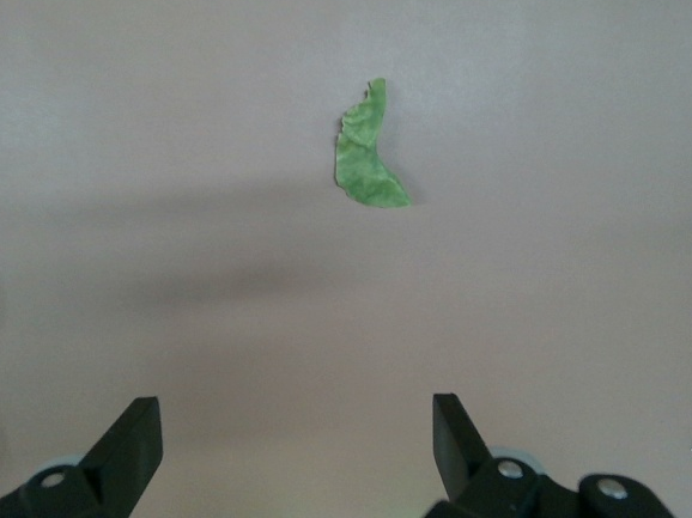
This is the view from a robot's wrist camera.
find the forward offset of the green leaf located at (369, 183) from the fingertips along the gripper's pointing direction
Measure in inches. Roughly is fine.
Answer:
15
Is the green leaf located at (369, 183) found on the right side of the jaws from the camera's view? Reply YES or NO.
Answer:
YES
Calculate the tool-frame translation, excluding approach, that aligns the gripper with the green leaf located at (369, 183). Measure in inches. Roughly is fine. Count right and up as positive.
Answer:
(2, 3)
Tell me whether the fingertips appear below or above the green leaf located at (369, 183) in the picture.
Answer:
below
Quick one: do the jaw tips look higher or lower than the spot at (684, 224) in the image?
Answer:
lower
